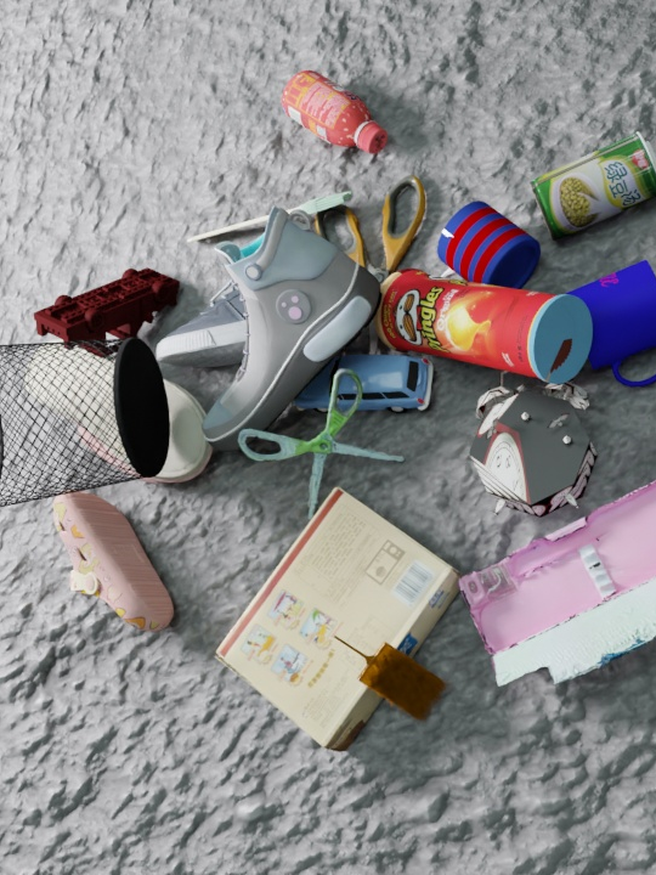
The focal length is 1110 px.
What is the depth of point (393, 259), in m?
1.22
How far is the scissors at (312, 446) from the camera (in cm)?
112.9
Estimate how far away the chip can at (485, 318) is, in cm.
107.7
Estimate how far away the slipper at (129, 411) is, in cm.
126.8
